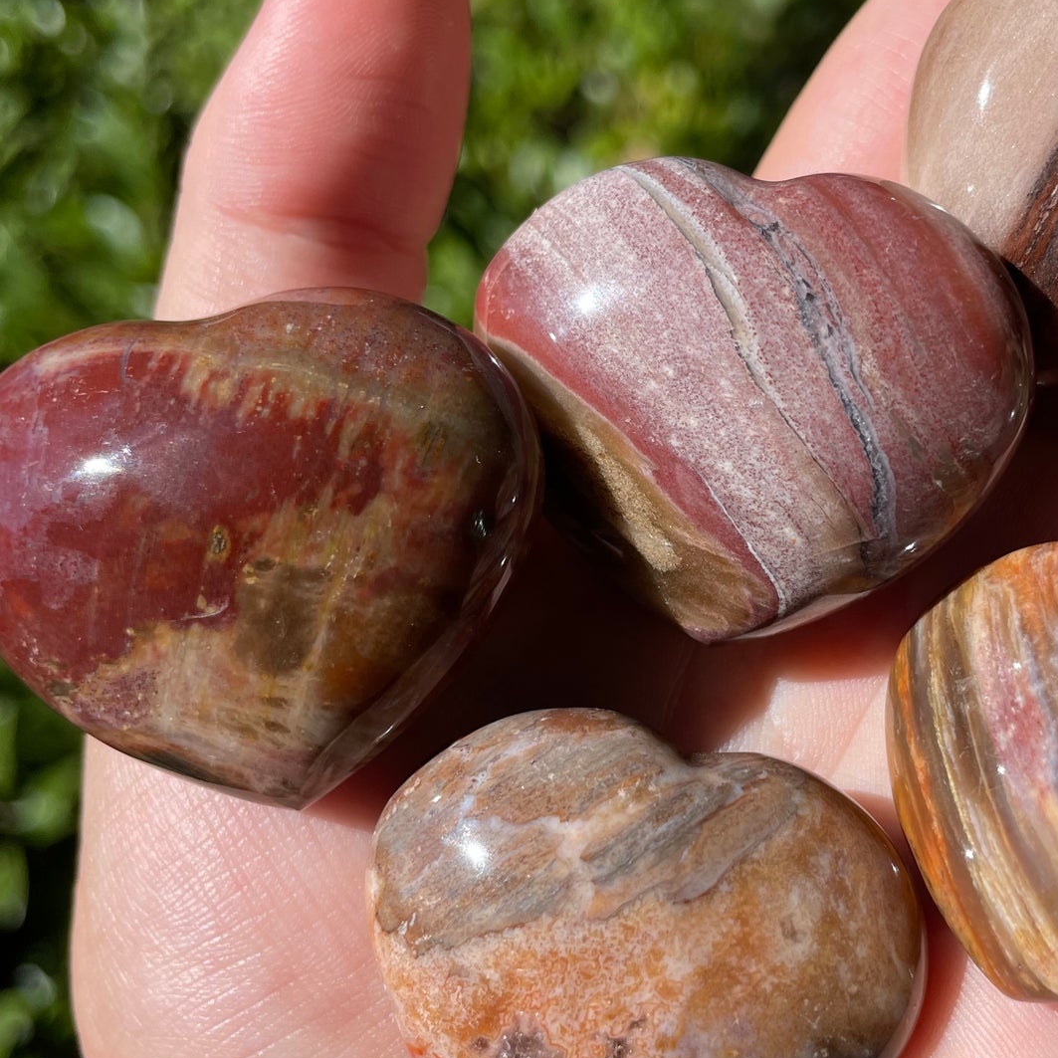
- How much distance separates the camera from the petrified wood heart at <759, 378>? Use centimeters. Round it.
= 19
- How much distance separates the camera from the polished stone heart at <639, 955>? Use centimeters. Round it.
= 18
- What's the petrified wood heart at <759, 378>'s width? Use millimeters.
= 42
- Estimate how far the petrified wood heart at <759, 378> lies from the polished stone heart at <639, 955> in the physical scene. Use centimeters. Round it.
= 4
